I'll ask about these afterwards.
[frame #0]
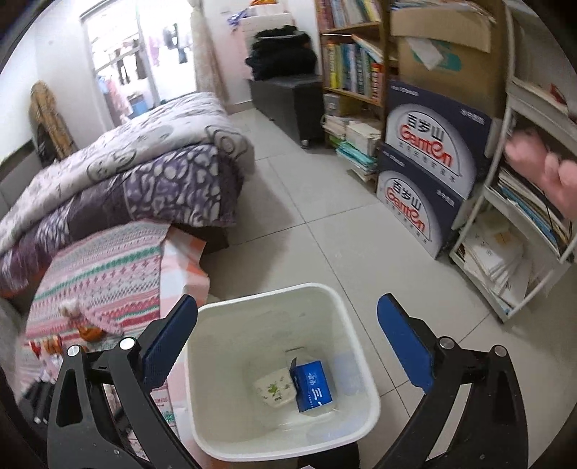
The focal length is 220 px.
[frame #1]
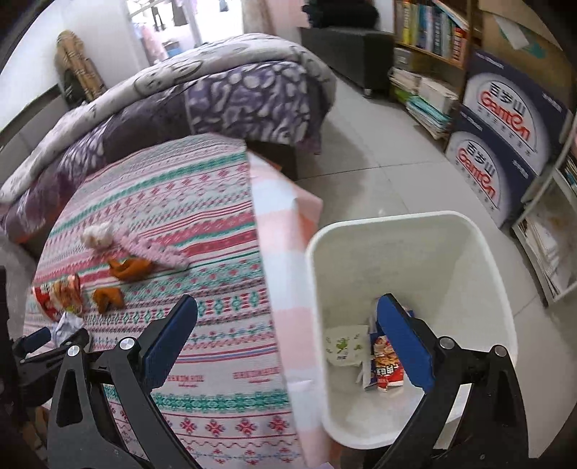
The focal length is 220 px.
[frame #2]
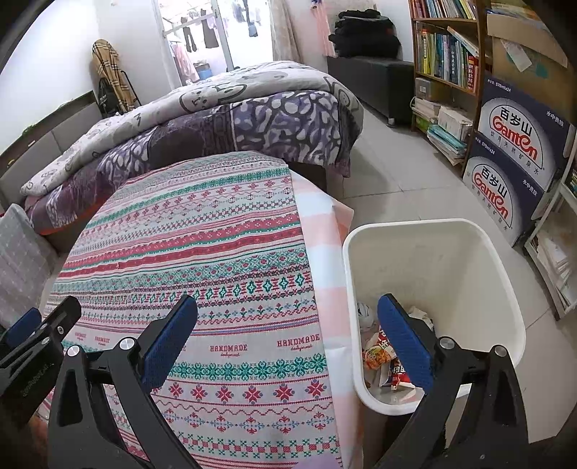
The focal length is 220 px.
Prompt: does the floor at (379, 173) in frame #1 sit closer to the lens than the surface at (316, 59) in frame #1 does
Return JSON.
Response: {"estimate": false}

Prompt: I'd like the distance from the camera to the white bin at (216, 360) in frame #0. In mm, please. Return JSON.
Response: {"estimate_mm": 321}

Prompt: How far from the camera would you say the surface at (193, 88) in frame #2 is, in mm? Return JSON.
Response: {"estimate_mm": 547}

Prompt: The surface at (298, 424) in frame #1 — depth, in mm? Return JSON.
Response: {"estimate_mm": 130}

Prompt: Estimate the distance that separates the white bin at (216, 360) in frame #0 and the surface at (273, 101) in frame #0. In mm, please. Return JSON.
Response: {"estimate_mm": 1510}

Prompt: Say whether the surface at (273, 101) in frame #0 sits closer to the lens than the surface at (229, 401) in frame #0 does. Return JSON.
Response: {"estimate": false}

